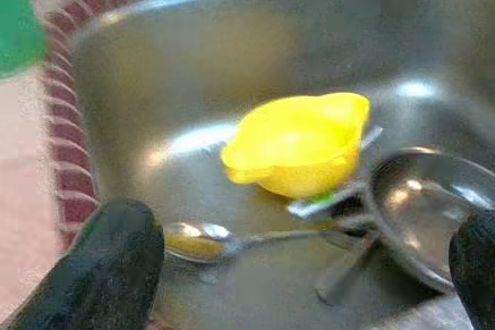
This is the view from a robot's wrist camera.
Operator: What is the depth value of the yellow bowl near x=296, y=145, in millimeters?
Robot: 382 millimeters from the camera.
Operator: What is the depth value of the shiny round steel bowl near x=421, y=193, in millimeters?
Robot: 379 millimeters from the camera.
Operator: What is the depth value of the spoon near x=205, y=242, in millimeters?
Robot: 349 millimeters from the camera.
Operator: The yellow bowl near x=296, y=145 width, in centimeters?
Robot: Best guess: 11.7 centimeters.
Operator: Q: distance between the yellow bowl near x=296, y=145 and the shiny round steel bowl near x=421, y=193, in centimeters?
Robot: It's about 11.2 centimeters.
